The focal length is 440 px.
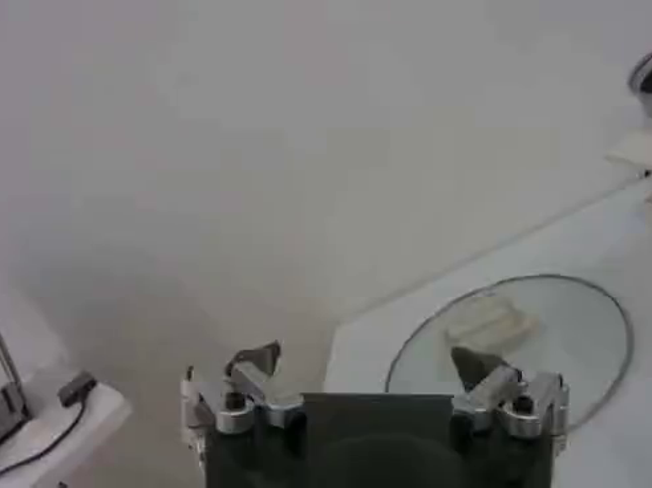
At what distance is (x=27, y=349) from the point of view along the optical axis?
38.43 inches

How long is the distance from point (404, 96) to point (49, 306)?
81.1cm

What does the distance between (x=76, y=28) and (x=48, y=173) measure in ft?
0.832

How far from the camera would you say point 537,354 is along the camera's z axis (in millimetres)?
463

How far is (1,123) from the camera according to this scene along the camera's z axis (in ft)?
2.502

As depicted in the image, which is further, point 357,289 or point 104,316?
point 104,316

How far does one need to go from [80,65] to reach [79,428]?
555 mm

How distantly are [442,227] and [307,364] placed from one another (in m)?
0.388

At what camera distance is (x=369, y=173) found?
0.697m

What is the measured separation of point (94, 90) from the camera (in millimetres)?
716

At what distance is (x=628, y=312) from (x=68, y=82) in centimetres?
84.7

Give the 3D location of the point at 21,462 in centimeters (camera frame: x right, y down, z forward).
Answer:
(-29.2, 21.0, 43.2)

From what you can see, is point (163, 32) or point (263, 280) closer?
point (163, 32)

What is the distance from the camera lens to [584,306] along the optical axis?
19.01 inches

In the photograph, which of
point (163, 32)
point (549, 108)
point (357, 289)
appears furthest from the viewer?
point (357, 289)

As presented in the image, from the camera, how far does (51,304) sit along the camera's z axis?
0.911 m

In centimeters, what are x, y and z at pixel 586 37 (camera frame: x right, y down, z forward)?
(35.3, -27.9, 57.3)

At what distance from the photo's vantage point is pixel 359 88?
0.648 metres

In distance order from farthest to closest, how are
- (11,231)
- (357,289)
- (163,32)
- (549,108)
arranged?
(11,231) → (357,289) → (163,32) → (549,108)

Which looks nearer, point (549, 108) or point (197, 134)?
point (549, 108)

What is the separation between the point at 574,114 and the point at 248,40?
48.5 centimetres

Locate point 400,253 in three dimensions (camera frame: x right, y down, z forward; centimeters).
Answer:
(12.9, 1.7, 74.6)

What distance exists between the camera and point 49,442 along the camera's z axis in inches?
17.64
